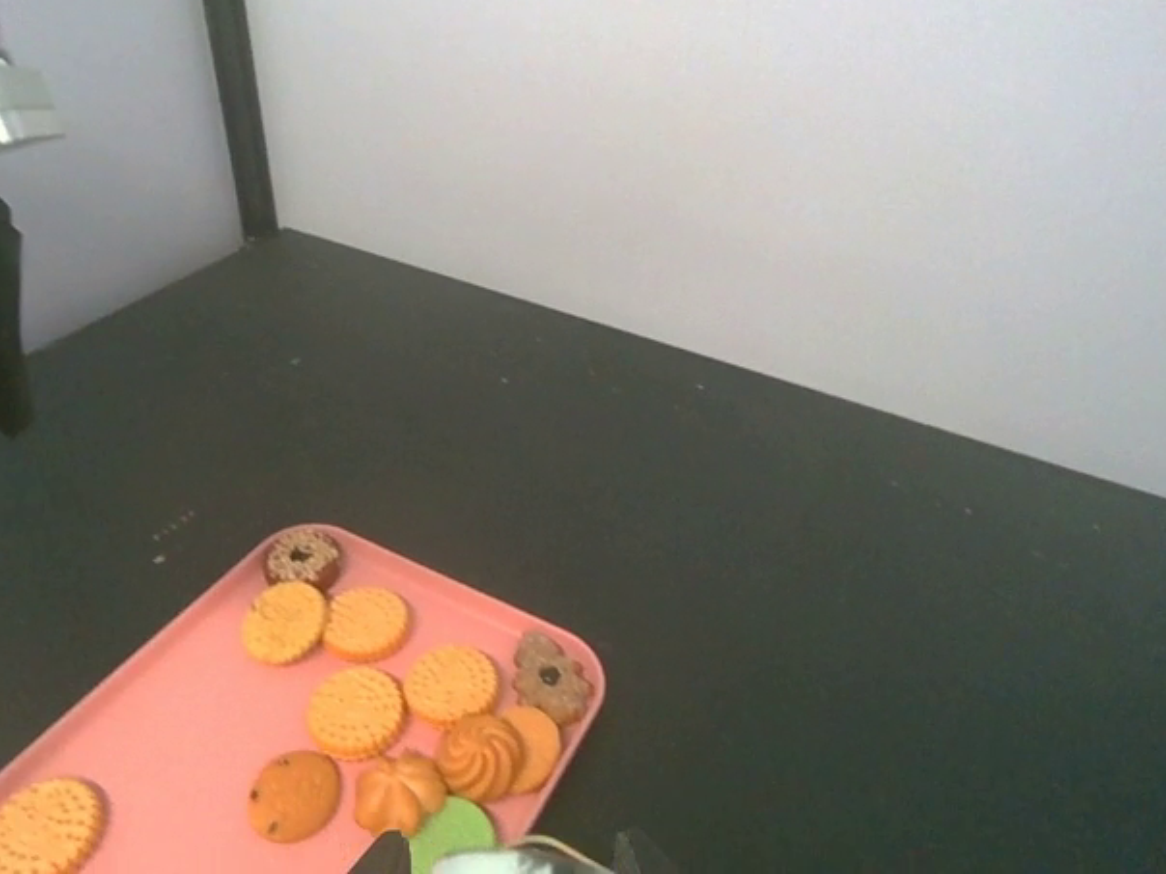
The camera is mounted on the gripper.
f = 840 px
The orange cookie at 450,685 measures 0.047 m across.
